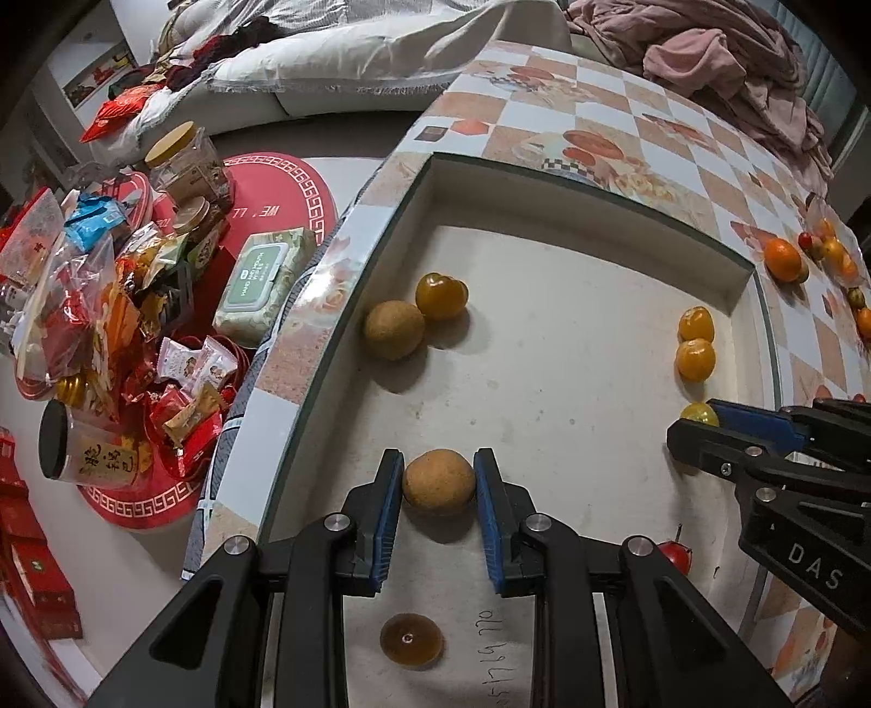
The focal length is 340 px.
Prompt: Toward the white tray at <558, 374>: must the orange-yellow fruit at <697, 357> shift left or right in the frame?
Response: left

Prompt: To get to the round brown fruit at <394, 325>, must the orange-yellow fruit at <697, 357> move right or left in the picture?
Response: left

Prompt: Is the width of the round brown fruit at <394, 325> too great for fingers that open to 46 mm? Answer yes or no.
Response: no

